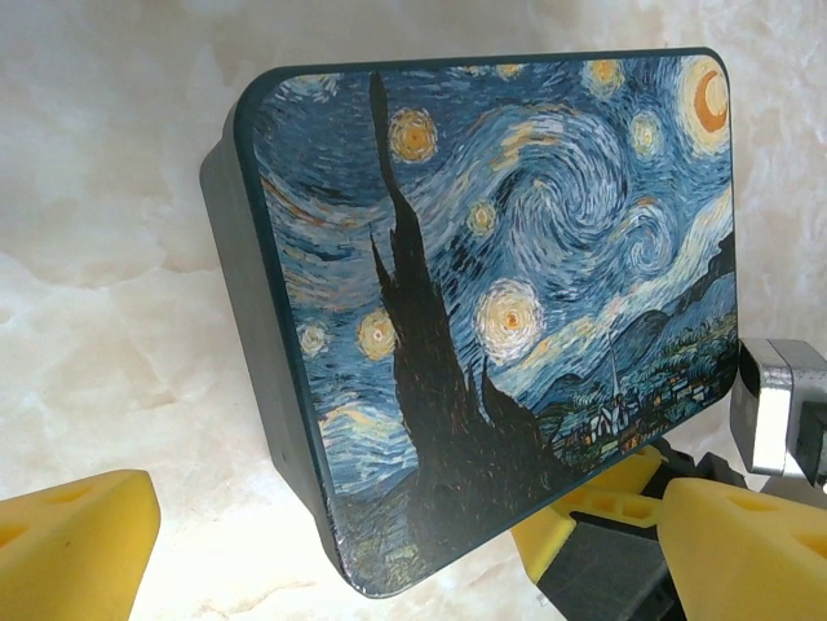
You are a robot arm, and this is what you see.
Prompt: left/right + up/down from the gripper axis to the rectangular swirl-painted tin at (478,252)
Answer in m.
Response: right by 0.018 and up by 0.028

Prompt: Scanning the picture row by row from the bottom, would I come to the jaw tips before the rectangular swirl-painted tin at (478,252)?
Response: yes

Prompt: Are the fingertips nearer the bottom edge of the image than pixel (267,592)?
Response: no

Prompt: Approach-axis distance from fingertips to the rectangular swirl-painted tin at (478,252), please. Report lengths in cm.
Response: 5.7

